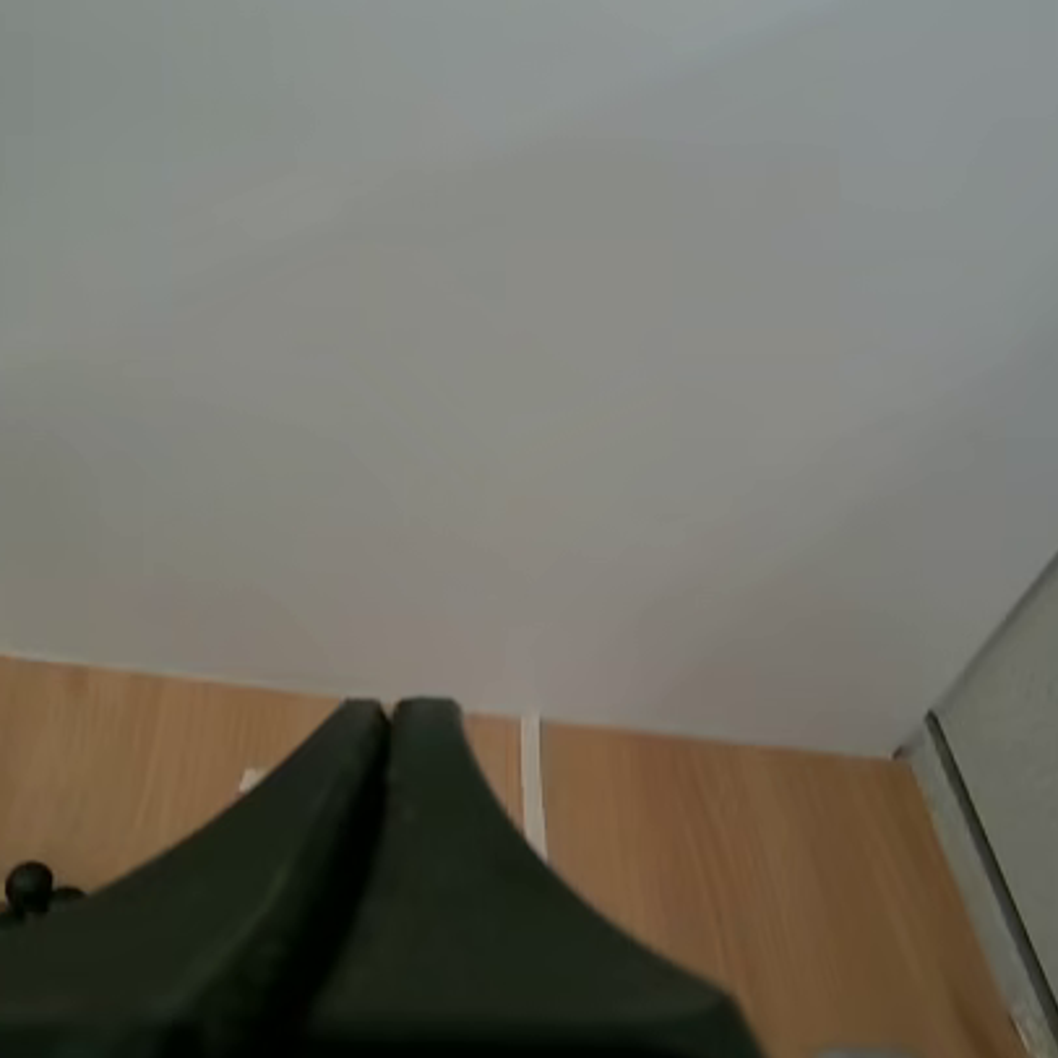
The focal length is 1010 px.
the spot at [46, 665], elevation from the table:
0.0cm
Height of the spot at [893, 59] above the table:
43.5cm
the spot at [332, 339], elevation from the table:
26.3cm
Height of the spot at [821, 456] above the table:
24.3cm
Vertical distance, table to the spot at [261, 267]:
29.4cm
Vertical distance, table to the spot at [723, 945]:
0.0cm
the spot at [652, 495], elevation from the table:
20.0cm
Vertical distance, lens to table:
52.8cm
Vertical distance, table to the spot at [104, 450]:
17.5cm
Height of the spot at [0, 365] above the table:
21.8cm
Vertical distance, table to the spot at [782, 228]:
35.8cm
